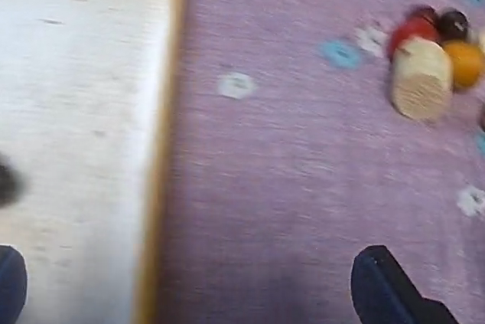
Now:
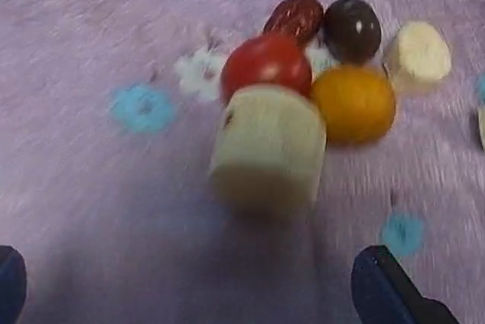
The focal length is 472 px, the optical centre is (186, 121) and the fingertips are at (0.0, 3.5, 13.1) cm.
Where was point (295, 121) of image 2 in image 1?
[443, 59]
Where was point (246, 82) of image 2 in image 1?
[408, 38]
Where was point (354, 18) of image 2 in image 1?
[456, 22]
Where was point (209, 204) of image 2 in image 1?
[389, 106]
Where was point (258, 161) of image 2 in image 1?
[428, 74]
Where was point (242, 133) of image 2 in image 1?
[417, 59]
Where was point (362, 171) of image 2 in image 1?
[465, 106]
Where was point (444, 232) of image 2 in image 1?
out of view
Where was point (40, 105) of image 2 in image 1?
[276, 42]
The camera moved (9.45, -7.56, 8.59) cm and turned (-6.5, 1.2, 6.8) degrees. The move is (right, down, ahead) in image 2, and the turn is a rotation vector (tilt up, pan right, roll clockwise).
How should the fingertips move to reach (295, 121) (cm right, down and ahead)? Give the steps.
Same point in image 1: (443, 59)
Lens distortion: too large to triangulate
Estimated depth: about 13.6 cm
Right of the camera = (x - centre x) * depth / focal length = (295 - 186) * 13.6 / 472 = 3.1 cm
Down from the camera = (y - centre y) * depth / focal length = (121 - 121) * 13.6 / 472 = 0.0 cm
Offset = (right, down, depth) - fingertips = (3.1, 0.0, 13.6) - (0.0, 3.5, 13.1) = (3.1, -3.5, 0.5) cm
Between the fingers? no
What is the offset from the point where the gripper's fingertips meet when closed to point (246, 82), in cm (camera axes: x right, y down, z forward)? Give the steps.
Same point in image 1: (408, 38)
Lens distortion: too large to triangulate
Estimated depth: about 15.7 cm
Right of the camera = (x - centre x) * depth / focal length = (246 - 186) * 15.7 / 472 = 2.0 cm
Down from the camera = (y - centre y) * depth / focal length = (82 - 121) * 15.7 / 472 = -1.3 cm
Offset = (right, down, depth) - fingertips = (2.0, -1.3, 15.7) - (0.0, 3.5, 13.1) = (2.0, -4.8, 2.6) cm
Between the fingers? no
